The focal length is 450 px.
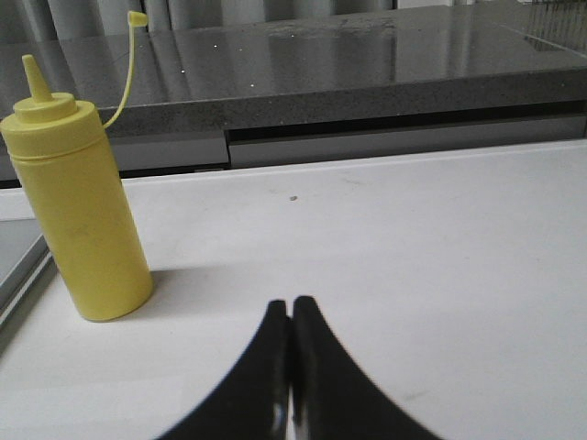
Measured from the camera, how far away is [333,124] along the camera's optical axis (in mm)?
597

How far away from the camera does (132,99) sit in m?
0.58

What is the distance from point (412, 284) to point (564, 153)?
32.2 centimetres

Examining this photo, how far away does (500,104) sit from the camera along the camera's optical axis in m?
0.55

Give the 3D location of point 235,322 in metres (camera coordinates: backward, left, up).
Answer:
(-0.354, 0.044, -0.088)

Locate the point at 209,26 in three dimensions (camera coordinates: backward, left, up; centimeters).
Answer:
(-112.7, 20.2, 45.5)

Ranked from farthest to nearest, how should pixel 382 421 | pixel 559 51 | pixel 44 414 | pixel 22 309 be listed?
pixel 559 51 > pixel 22 309 > pixel 44 414 > pixel 382 421

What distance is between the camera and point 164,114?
0.55 metres

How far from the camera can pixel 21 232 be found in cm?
43.1

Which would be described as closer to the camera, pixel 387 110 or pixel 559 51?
pixel 387 110

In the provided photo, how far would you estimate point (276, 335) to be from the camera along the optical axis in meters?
0.09

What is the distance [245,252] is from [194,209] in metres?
0.11

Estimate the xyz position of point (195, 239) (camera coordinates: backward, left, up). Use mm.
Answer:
(-463, 97, -31)

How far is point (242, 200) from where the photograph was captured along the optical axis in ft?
1.72

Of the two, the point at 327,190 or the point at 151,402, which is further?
the point at 327,190

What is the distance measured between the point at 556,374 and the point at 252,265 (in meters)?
0.25

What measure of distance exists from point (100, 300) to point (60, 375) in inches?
2.30

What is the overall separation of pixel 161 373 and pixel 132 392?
0.071 feet

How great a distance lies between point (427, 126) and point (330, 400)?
1.852ft

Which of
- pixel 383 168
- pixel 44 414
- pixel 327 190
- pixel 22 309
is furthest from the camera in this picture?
pixel 383 168

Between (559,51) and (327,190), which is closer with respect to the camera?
(327,190)

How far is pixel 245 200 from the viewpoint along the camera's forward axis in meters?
0.52

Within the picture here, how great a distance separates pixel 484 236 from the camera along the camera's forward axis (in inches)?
16.63
